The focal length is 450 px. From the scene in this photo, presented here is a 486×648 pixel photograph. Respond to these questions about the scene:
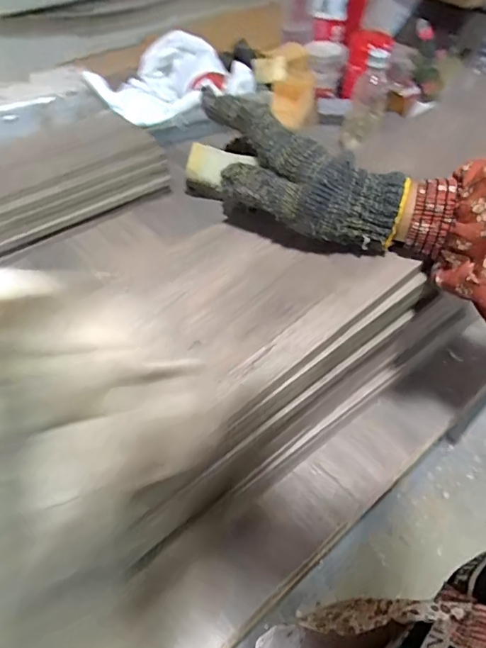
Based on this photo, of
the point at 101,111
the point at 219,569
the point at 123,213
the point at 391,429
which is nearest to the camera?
the point at 219,569

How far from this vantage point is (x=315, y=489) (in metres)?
0.43

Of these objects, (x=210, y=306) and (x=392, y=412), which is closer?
(x=210, y=306)

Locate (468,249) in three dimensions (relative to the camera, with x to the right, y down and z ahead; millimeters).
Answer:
(145, -47, 288)

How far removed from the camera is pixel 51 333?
11.9 cm

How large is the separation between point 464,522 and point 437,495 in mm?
92

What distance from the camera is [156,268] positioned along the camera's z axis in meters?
0.35

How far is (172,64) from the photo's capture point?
40.70 inches

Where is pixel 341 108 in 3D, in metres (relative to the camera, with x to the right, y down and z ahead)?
(0.200, -0.440, 0.917)

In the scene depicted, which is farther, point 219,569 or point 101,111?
point 101,111

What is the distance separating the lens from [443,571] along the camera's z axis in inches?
45.79

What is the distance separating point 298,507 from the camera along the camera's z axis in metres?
0.41

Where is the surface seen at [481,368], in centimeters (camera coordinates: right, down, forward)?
(28.0, 5.2, 52.8)

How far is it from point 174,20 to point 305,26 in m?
0.38

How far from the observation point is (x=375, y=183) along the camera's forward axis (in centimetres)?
30.7

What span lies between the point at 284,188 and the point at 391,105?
823 millimetres

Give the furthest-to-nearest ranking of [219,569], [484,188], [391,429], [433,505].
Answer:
1. [433,505]
2. [391,429]
3. [219,569]
4. [484,188]

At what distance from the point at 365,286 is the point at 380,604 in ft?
0.64

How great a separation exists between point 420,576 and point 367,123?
1088mm

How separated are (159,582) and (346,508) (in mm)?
175

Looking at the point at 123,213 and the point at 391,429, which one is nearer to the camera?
the point at 391,429

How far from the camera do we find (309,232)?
316 millimetres

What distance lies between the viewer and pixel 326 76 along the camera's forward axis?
1.09 meters
